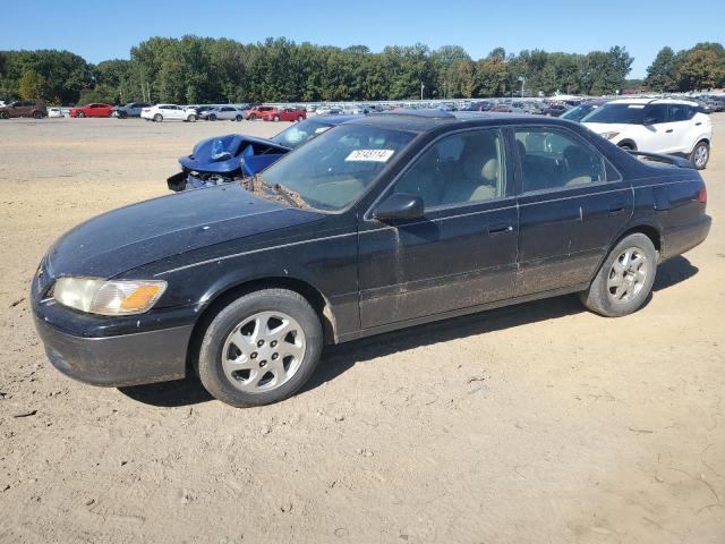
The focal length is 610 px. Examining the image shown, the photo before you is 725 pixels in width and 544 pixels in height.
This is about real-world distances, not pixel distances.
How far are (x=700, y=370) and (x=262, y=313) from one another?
9.69 feet

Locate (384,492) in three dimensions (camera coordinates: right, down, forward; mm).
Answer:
(104, 1042, 2906)

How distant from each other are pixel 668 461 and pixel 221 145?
6.89 m

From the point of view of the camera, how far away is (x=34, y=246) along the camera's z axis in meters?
7.11

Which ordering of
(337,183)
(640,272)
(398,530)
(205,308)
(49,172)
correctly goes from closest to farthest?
(398,530)
(205,308)
(337,183)
(640,272)
(49,172)

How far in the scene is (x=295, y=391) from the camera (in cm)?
377

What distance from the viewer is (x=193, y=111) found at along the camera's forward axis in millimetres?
54156

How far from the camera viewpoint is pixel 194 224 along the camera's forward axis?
3738 millimetres

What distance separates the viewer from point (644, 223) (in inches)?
195

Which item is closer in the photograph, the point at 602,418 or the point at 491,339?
the point at 602,418

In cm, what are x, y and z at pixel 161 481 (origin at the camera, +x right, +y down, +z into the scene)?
(-98, 101, 298)

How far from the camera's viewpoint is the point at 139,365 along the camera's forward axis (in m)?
3.32

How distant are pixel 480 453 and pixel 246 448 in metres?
1.23

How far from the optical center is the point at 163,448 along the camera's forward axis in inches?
128

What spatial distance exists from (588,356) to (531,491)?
67.2 inches

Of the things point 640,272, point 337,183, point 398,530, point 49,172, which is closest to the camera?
point 398,530

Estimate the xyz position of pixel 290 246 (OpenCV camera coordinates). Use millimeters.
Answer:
(-420, -149, 3586)

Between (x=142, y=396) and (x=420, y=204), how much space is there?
6.81ft

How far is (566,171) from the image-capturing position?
465cm

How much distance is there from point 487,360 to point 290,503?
6.31 ft

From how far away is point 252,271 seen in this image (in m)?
3.46

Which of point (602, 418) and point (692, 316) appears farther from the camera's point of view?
point (692, 316)

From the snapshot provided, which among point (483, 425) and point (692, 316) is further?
point (692, 316)
